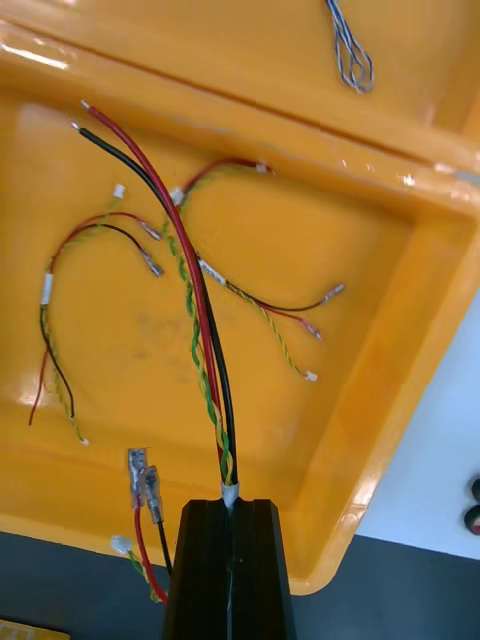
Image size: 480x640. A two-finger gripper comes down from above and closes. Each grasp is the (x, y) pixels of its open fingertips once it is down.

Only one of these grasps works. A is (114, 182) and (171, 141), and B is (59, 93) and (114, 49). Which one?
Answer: A

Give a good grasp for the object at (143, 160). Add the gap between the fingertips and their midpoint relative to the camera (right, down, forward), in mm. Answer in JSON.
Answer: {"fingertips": [[140, 335], [272, 243]], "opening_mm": 60, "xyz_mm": [-10, -11, 146]}

